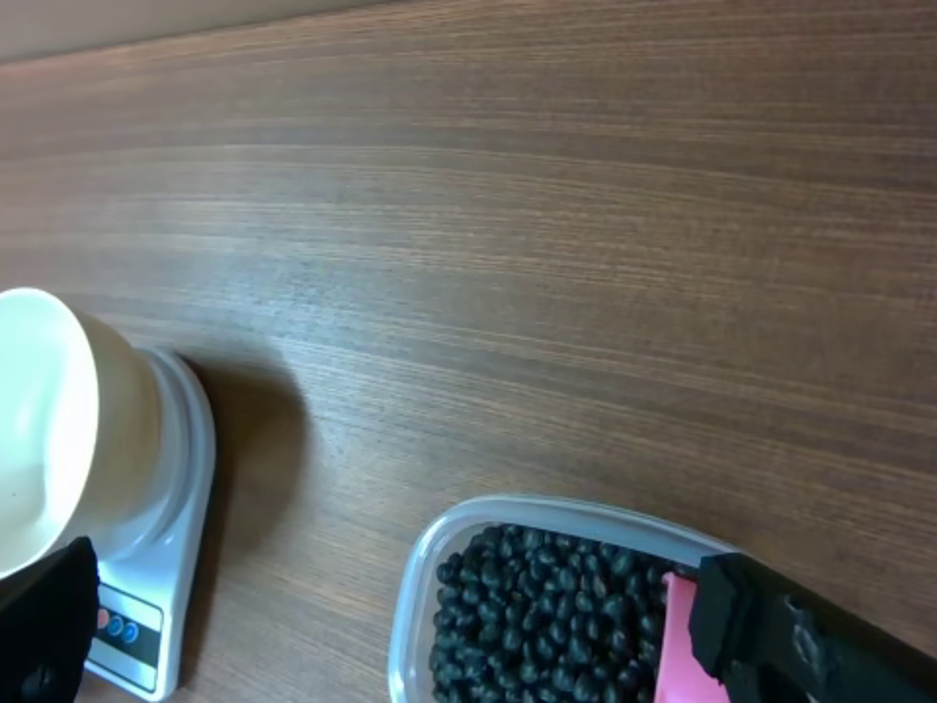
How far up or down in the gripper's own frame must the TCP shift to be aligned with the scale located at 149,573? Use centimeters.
Go 22.3 centimeters down.
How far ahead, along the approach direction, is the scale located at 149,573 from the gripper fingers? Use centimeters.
About 23.2 centimeters along the axis.
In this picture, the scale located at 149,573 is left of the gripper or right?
From what I can see, left.
